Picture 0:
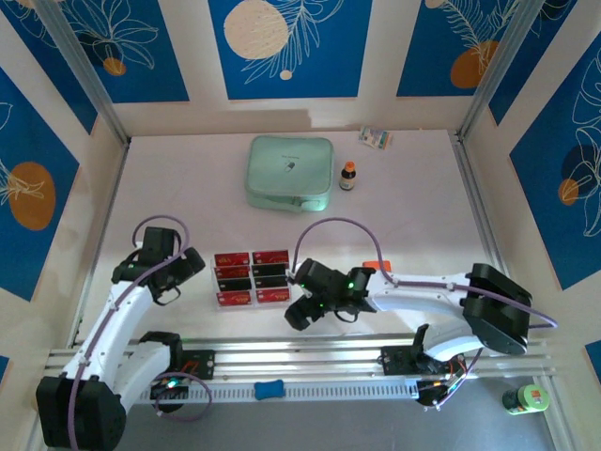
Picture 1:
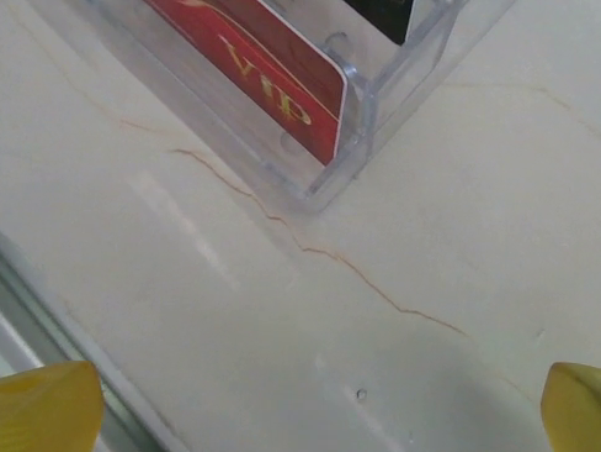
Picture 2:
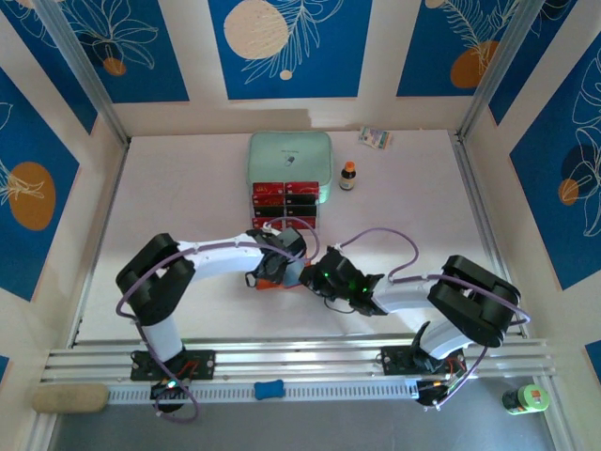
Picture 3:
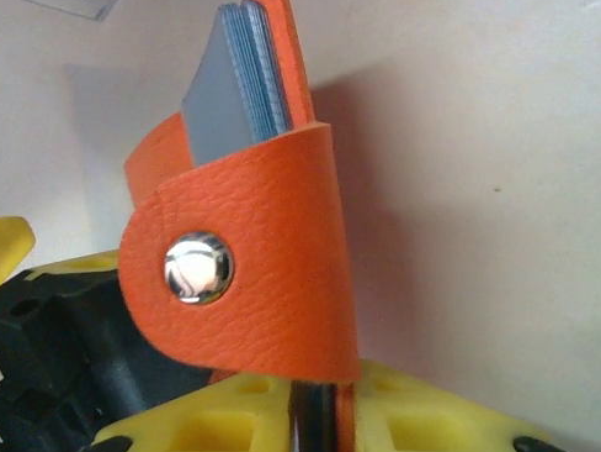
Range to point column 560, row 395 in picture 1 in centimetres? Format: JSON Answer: {"answer_cm": 8.8}
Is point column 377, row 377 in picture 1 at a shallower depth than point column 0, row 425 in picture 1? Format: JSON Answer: {"answer": false}
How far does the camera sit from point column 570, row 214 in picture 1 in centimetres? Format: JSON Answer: {"answer_cm": 11.9}
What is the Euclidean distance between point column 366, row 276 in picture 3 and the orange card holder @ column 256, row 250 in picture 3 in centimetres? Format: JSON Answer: {"answer_cm": 5.4}
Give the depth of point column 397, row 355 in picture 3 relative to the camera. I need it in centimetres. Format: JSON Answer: {"answer_cm": 10.8}
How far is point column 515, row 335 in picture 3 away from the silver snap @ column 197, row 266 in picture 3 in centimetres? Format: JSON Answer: {"answer_cm": 5.8}
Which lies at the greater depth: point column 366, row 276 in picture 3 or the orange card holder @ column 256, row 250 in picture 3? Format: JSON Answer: {"answer": "point column 366, row 276 in picture 3"}
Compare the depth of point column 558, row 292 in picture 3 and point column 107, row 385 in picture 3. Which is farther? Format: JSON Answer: {"answer": "point column 107, row 385 in picture 3"}
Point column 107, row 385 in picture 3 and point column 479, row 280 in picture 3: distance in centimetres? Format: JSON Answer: {"answer_cm": 8.7}
